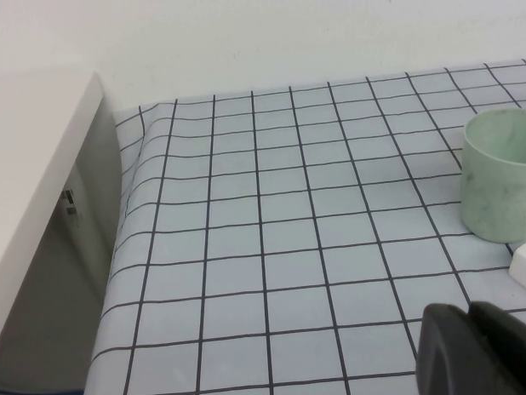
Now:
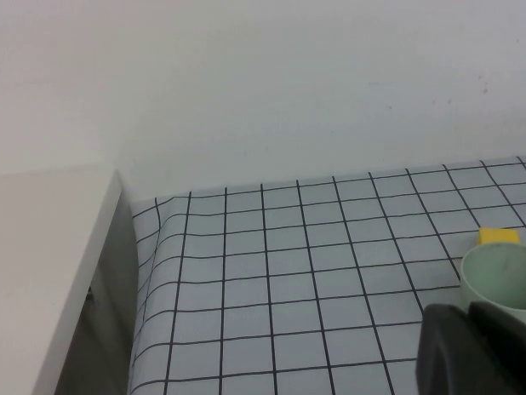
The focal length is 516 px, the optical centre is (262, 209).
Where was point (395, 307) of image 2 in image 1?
[392, 195]
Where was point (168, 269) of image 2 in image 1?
[150, 171]
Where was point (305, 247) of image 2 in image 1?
[297, 145]
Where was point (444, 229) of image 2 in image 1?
[445, 124]
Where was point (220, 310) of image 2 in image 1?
[206, 202]
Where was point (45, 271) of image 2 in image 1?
[18, 161]
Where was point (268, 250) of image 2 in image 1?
[258, 149]
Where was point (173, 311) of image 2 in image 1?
[156, 205]
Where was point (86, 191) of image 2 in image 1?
[63, 91]
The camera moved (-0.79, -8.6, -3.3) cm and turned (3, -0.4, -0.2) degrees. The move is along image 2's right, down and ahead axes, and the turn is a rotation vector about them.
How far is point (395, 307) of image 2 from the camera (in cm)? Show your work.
In image 1: (392, 195)
Lens distortion: small
With the camera's turn undone = (392, 195) rotated by (-3, 0.4, 0.2) degrees = (396, 222)
Shift in y = 222 - 307 = -85 px
Pixels from centre = 222 - 209 = 13 px
Depth = (focal length * move down - pixels from centre * move ahead) / shift = (516 * (-8.6) - 13 * (-3.3)) / (-85) = (-4437.6 - (-42.9)) / (-85) = -4394.7 / (-85) = 51.7 cm
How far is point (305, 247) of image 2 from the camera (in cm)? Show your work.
In image 1: (297, 145)
Lens distortion: small
With the camera's turn undone = (297, 145) rotated by (-3, 0.4, 0.2) degrees = (301, 172)
Shift in y = 172 - 247 = -75 px
Pixels from centre = 172 - 209 = -37 px
Depth = (focal length * move down - pixels from centre * move ahead) / shift = (516 * (-8.6) - (-37) * (-3.3)) / (-75) = (-4437.6 - 122.1) / (-75) = -4559.7 / (-75) = 60.8 cm
